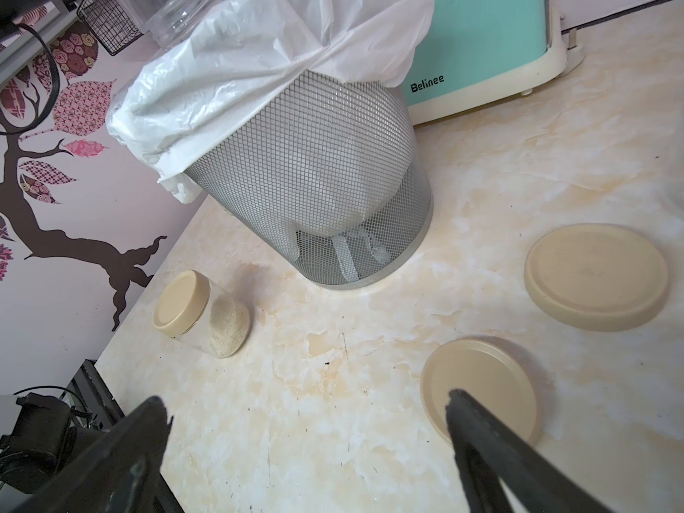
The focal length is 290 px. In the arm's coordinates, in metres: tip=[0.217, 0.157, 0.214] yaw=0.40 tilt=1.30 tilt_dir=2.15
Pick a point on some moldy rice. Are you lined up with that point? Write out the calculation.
Moldy rice: at (228, 330)
Going straight down, the gripper lands at: (453, 492)
Offset right in the image ~ -0.230 m
Offset up in the image ~ 0.171 m
Image right, in the arm's axes = (cos(yaw), sin(yaw)) = (cos(0.40), sin(0.40)) = (0.921, 0.389)
Image up, in the arm's axes = (-sin(yaw), cos(yaw)) = (-0.389, 0.921)
Move = offset right * image right + offset up * image up = -0.230 * (0.921, 0.389) + 0.171 * (-0.389, 0.921) = (-0.278, 0.068) m
Target = tip + move = (0.217, 0.157) + (-0.278, 0.068) = (-0.061, 0.225) m
Length of the move = sqrt((-0.278)**2 + 0.068**2) = 0.286 m
Lined up (within 0.02 m)? 0.286 >= 0.02, so no
